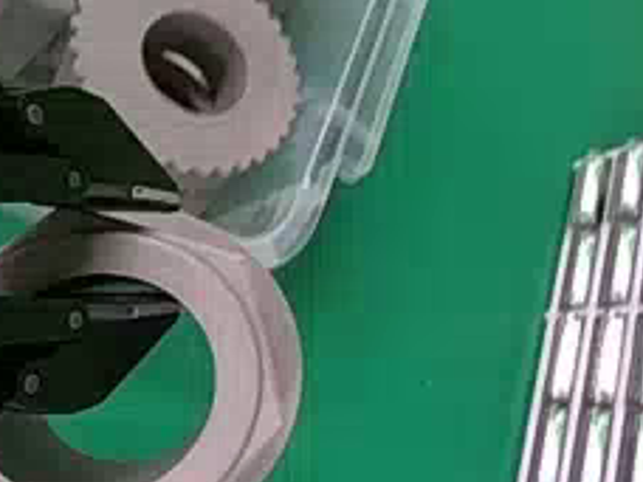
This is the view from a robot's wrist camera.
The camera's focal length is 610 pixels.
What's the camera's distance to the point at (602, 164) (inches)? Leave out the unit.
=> 21.2
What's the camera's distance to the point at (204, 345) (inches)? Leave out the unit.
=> 15.3
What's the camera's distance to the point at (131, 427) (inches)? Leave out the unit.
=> 14.3
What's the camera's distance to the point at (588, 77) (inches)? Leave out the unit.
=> 24.3
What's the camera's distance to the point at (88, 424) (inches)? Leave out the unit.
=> 13.8
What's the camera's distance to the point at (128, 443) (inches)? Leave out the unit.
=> 14.2
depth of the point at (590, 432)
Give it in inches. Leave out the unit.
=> 17.3
